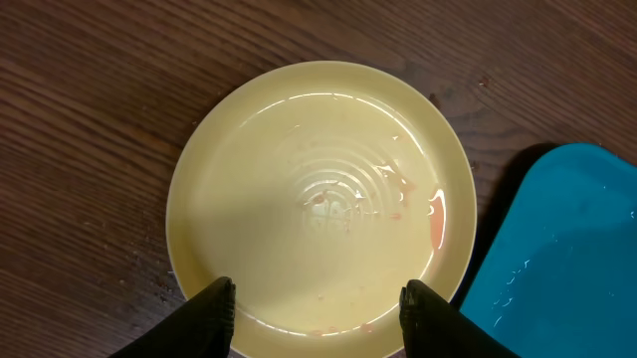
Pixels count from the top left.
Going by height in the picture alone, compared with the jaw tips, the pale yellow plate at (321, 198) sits higher.
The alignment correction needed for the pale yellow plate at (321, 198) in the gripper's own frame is 0.2 cm to the right and 3.3 cm down.
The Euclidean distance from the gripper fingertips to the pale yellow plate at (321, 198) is 12.1 cm.
